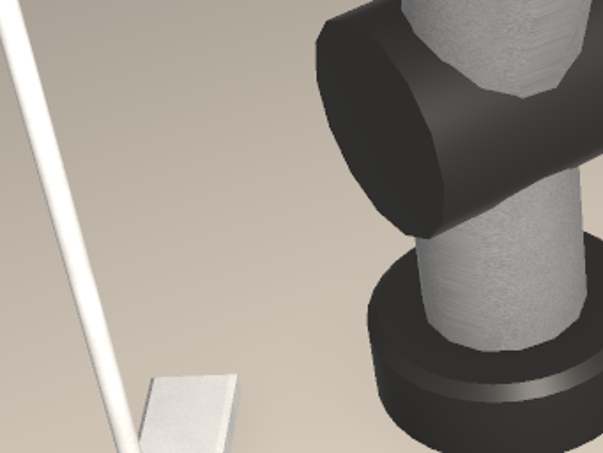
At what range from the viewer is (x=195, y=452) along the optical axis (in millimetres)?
633

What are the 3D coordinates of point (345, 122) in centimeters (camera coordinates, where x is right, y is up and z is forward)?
(1.4, 3.2, 59.2)

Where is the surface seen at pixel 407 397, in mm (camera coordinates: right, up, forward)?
(34, -55, 623)

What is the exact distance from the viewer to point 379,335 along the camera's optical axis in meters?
0.633

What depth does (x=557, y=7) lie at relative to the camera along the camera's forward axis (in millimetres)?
525

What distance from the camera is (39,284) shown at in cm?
73.4

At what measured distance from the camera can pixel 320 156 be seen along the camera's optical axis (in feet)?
2.538

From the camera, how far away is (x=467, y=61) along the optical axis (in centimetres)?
54.0

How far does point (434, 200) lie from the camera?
0.557 meters

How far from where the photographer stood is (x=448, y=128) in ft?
1.776

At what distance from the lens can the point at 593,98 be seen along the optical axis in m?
0.562
